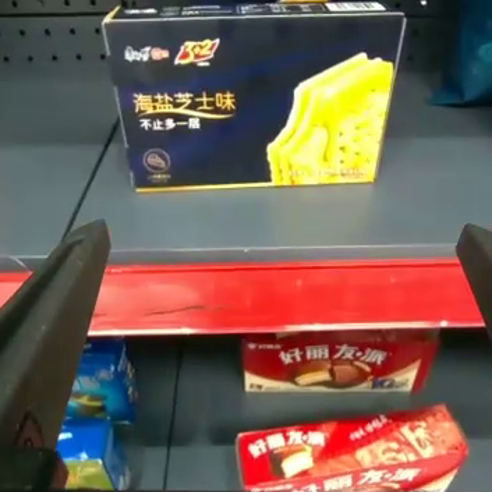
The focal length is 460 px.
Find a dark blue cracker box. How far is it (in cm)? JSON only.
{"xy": [250, 94], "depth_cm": 27.4}
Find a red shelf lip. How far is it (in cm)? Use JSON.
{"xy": [272, 296], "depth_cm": 26.7}
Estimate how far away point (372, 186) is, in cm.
31.4
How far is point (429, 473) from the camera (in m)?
0.49
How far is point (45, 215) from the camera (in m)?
0.30
